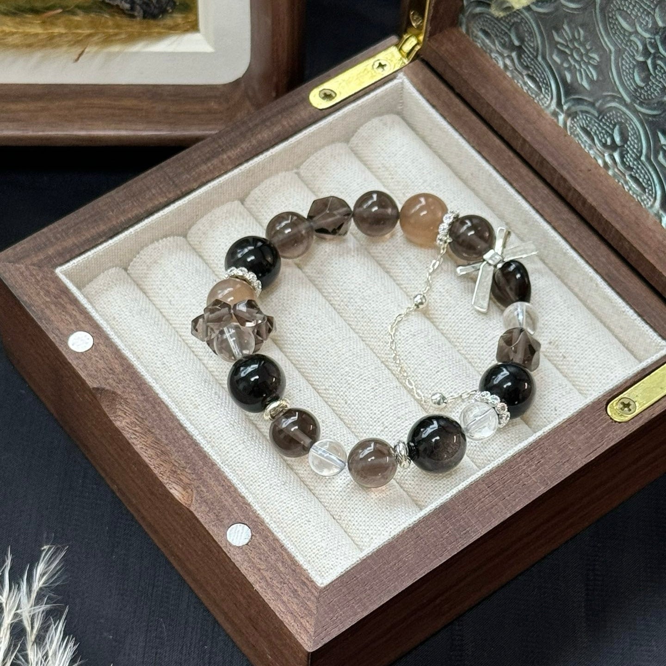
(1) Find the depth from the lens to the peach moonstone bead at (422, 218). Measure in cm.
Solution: 37.0 centimetres
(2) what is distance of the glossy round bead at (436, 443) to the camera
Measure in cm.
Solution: 34.2 centimetres
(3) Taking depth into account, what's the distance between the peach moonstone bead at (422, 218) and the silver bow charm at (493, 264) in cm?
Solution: 1.9 centimetres
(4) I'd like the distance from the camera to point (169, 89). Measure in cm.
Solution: 39.0 centimetres
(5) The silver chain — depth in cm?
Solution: 36.5 centimetres
